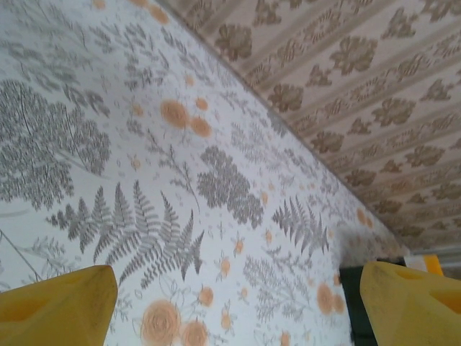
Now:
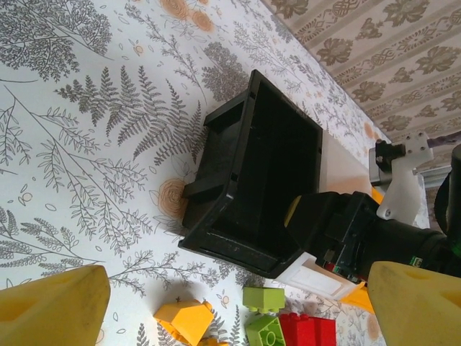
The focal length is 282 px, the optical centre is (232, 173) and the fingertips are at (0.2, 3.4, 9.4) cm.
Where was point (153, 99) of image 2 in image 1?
[146, 214]
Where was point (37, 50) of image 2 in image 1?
[33, 178]
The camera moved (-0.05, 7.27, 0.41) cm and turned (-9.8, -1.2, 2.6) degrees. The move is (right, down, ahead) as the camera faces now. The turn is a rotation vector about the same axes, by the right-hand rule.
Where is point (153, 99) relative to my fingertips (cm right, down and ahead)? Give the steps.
Match in image 1: (146, 214)
Lens distortion: small
Corrected for the turn = (146, 214) rotated by (9.8, 1.2, -2.6) degrees = (154, 169)
Parallax in y = 169 - 99 = 70 px
Pixels from centre = 169 - 173 = -4 px
Depth = (focal length * move down - pixels from centre * move ahead) / parallax = (282 * 7.27 - (-4) * 0.41) / 70 = (2050.14 - (-1.64)) / 70 = 2051.78 / 70 = 29.3 cm
Right of the camera = (x - centre x) * depth / focal length = (153 - 232) * 29.3 / 282 = -8.2 cm
Down from the camera = (y - centre y) * depth / focal length = (99 - 173) * 29.3 / 282 = -7.7 cm
From the fingertips = (right, down, depth) - fingertips = (-8.2, -7.7, 29.3) - (0.2, 3.4, 9.4) = (-8.4, -11.1, 19.9) cm
Would the fingertips close on that exact spot? no
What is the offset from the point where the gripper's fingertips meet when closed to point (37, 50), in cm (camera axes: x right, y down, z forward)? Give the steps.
Match in image 1: (33, 178)
Lens distortion: small
Corrected for the turn = (33, 178) rotated by (9.8, 1.2, -2.6) degrees = (39, 139)
Parallax in y = 139 - 50 = 89 px
Pixels from centre = 139 - 173 = -34 px
Depth = (focal length * move down - pixels from centre * move ahead) / parallax = (282 * 7.27 - (-34) * 0.41) / 89 = (2050.14 - (-13.94)) / 89 = 2064.08 / 89 = 23.2 cm
Right of the camera ~ -16.4 cm
Down from the camera ~ -10.2 cm
From the fingertips = (right, down, depth) - fingertips = (-16.4, -10.2, 23.2) - (0.2, 3.4, 9.4) = (-16.6, -13.6, 13.8) cm
Would the fingertips close on that exact spot? no
